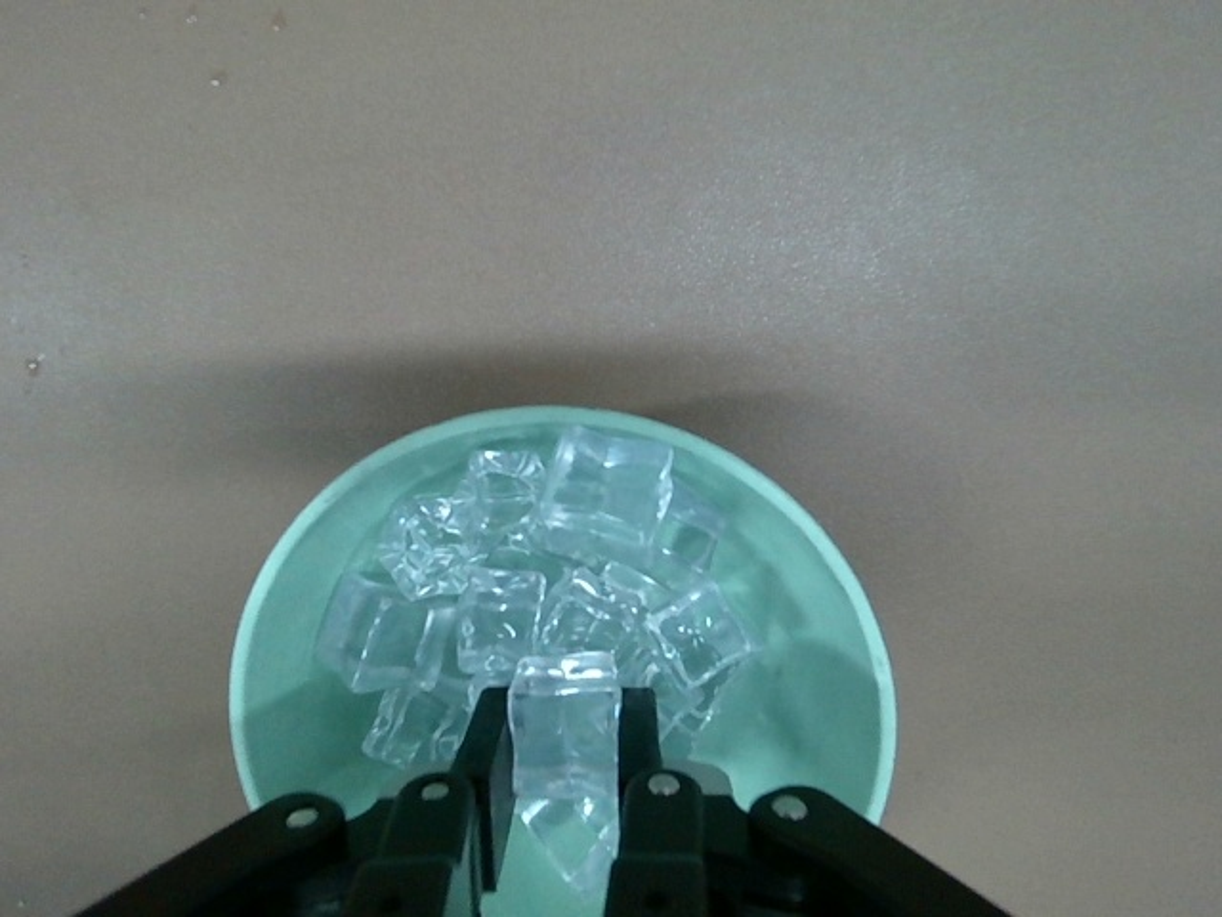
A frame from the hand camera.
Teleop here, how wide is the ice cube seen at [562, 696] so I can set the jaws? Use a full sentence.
To fit around the ice cube seen at [562, 696], the fingers should spread 0.021 m.

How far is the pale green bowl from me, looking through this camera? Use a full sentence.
Relative to the camera, the pale green bowl sits at a depth of 0.164 m.

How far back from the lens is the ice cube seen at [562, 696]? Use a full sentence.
From where the picture was taken, the ice cube seen at [562, 696] is about 0.146 m away.

